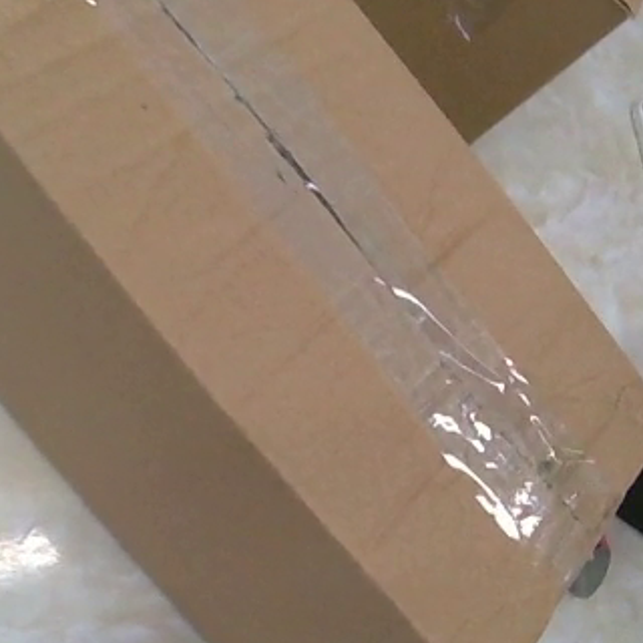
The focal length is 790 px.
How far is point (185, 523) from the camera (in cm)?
27.4
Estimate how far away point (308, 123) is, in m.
0.239
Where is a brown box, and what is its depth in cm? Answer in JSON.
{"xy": [205, 238], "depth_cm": 21.3}
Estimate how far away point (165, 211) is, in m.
0.209
